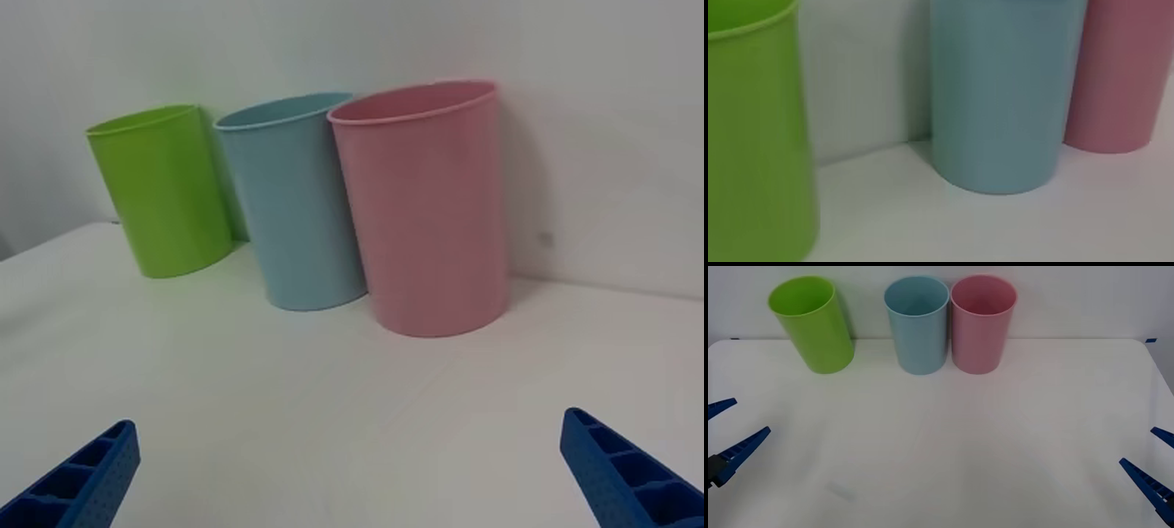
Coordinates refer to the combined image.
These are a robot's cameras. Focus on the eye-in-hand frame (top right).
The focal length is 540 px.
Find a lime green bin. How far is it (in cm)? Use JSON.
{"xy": [738, 129], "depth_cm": 37.8}
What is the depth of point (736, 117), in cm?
37.3
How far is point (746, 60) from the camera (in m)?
0.359
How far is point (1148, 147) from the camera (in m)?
0.697
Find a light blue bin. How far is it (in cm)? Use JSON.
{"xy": [1006, 73], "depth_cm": 51.2}
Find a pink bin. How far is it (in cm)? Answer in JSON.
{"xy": [1125, 47], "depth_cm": 60.1}
